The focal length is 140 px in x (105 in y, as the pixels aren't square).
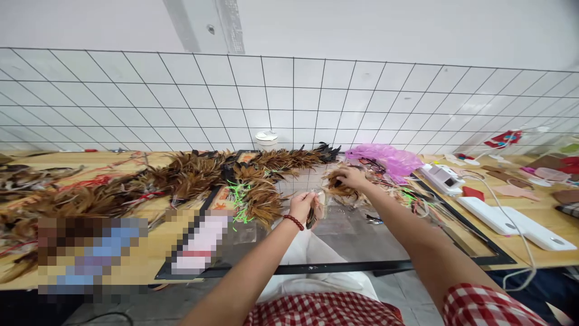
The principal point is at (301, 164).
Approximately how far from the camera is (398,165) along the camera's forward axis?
22.07 inches

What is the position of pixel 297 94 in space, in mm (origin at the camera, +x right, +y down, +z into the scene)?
(-15, -345, 530)

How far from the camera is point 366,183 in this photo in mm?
407

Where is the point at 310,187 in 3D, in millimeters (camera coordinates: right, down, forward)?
(68, 227, 1077)

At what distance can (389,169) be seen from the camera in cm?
58.6

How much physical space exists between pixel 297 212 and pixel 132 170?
747 millimetres

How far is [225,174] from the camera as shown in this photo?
51.4 cm

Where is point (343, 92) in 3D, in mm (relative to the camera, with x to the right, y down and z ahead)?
(157, -356, 531)

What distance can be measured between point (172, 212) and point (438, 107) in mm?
1042

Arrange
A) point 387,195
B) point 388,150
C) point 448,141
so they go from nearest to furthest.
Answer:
point 387,195, point 388,150, point 448,141

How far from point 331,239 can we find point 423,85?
4.996ft

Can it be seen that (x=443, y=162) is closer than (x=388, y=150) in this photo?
No

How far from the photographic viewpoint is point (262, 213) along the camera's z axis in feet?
1.191

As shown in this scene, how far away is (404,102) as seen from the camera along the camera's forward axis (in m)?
0.564

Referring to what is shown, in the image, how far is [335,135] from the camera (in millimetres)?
682

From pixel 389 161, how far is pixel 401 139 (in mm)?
259

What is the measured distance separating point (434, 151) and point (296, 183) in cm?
87.0

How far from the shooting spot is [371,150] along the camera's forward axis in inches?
24.45

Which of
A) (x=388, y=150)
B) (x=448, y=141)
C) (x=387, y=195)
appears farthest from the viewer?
(x=448, y=141)

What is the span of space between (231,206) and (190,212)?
0.106 metres

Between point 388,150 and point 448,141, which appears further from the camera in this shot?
point 448,141

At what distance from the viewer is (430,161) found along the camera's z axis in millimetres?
780

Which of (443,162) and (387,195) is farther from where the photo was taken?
(443,162)
